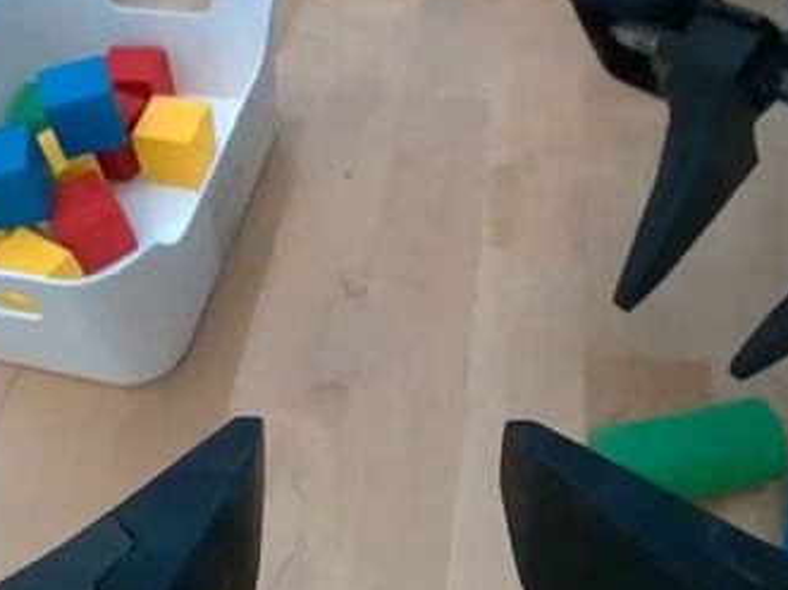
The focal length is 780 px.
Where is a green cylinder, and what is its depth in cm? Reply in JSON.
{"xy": [710, 452], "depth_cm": 25.9}
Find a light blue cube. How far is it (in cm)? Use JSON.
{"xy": [75, 84], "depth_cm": 33.6}
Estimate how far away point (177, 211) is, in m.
0.371
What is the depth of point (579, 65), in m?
0.415
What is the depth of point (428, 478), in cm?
29.0
